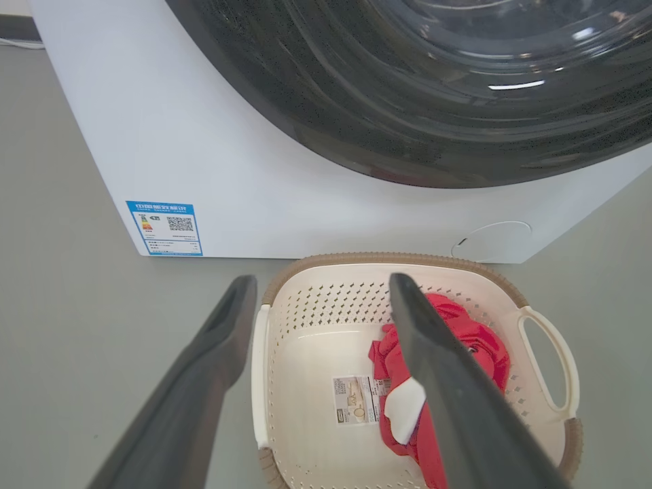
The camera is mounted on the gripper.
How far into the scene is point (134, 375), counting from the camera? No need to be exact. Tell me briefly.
Point (134, 375) appears at a camera distance of 39 cm.
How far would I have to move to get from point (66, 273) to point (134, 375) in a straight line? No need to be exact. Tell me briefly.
The estimated distance from point (134, 375) to point (66, 273) is 19 cm.
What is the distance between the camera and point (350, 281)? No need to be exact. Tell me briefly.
In this image, the depth of point (350, 281) is roughly 41 cm.
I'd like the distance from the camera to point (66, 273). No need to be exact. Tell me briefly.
Point (66, 273) sits 46 cm from the camera.
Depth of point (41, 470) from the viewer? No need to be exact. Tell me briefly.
Point (41, 470) is at a depth of 32 cm.
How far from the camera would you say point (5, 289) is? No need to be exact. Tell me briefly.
Relative to the camera, point (5, 289) sits at a depth of 43 cm.
